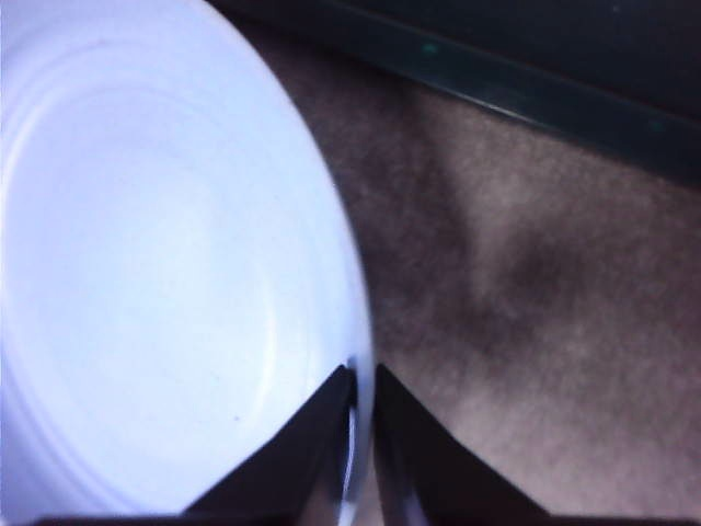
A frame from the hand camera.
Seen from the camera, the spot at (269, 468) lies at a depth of 76 mm.
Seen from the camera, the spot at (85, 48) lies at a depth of 155 mm.
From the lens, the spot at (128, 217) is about 166 mm away.
